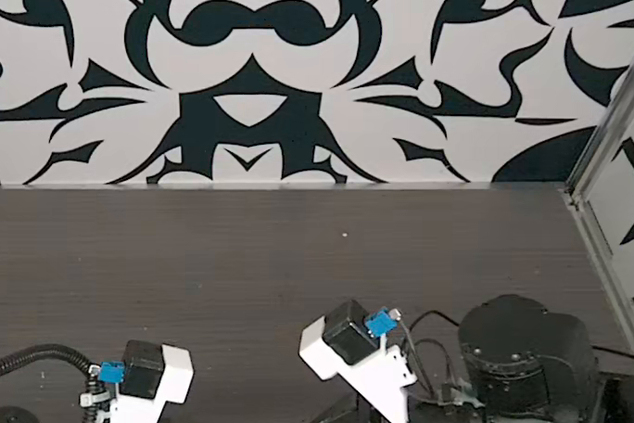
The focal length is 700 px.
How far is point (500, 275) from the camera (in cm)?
112.8
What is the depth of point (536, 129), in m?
1.185
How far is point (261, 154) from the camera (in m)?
1.223
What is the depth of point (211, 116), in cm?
117.0
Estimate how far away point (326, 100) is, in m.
1.148
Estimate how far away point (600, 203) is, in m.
1.266
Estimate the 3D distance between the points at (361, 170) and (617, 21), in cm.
44.5
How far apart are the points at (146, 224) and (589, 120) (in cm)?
76.9
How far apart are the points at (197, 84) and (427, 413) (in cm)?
76.2
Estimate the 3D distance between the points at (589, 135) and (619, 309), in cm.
29.9
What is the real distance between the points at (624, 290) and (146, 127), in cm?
83.3
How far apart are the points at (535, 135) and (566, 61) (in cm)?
14.1
